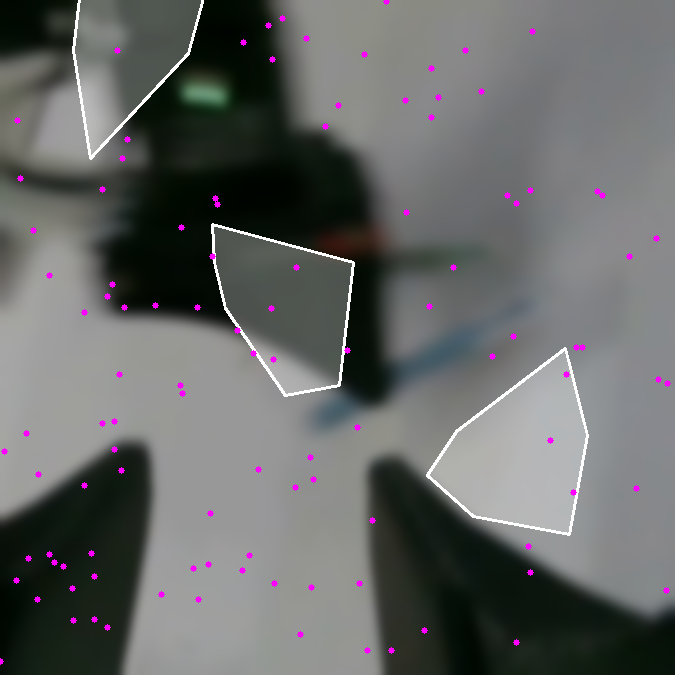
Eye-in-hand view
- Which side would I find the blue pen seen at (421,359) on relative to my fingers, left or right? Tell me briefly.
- Going by the photo, right.
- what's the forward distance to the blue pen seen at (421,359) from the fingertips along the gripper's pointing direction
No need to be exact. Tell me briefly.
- Something like 14 cm.
